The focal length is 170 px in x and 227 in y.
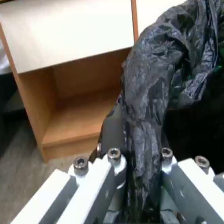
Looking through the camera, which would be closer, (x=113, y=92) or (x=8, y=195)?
(x=8, y=195)

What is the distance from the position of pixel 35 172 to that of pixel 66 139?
147 mm

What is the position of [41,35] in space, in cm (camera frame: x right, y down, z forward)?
(-19.9, -16.2, 47.3)

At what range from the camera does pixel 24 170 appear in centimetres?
63.0

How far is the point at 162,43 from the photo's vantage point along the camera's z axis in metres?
0.13

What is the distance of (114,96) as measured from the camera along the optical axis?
0.78 m

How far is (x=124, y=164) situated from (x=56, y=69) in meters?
0.79

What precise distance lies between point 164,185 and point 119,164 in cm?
2.8

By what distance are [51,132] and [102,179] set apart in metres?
0.62

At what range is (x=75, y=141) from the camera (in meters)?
0.62

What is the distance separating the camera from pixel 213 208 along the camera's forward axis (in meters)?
0.06

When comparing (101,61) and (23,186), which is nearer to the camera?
(23,186)

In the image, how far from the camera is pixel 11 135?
824 mm

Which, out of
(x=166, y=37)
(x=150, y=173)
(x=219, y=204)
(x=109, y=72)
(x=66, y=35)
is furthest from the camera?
(x=109, y=72)

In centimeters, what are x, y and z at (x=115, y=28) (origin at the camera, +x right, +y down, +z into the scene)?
(0.8, -17.6, 47.3)

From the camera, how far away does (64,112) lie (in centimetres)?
75.9

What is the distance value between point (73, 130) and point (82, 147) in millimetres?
61

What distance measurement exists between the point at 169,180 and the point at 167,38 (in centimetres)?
8.2

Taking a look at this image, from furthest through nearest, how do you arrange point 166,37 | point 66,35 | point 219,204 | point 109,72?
point 109,72
point 66,35
point 166,37
point 219,204

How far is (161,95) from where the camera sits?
0.362ft

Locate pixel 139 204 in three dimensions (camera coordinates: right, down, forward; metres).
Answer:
(0.015, 0.038, 0.089)

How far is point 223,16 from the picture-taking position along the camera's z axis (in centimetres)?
15.3

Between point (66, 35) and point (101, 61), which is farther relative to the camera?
point (101, 61)
